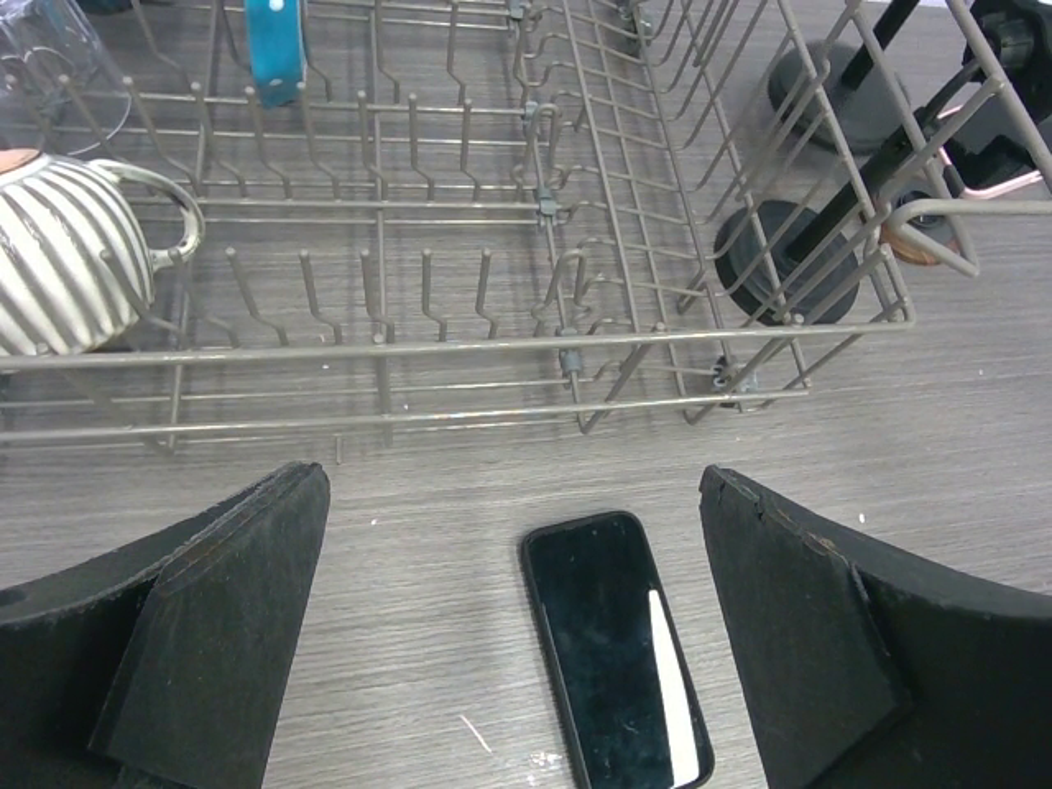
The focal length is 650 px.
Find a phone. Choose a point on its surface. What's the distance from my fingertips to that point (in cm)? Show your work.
Where the fingertips would meet: pixel (513, 477), depth ≈ 14.9 cm
Phone: pixel (633, 727), depth ≈ 34.0 cm
Forward = object depth - fingertip depth = 34.0 - 14.9 = 19.1 cm
Right of the fingertips ≈ 6.0 cm
Down from the fingertips ≈ 15.6 cm
Distance = sqrt(forward^2 + right^2 + down^2) = sqrt(19.1^2 + 6.0^2 + 15.6^2) = 25.4 cm
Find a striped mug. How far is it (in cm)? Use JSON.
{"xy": [78, 263], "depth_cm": 27.0}
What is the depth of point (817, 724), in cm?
9.2
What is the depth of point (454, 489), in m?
0.38
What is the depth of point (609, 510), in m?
0.39
